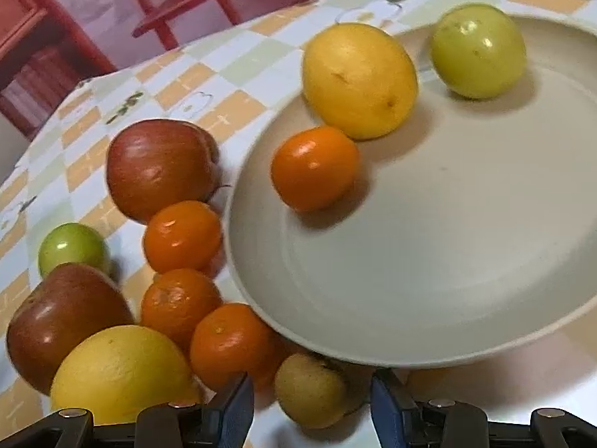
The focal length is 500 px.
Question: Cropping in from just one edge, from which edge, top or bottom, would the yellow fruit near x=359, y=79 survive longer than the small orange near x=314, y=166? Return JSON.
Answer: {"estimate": "bottom"}

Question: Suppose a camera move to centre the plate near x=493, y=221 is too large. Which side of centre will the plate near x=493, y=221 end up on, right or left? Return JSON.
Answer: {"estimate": "left"}

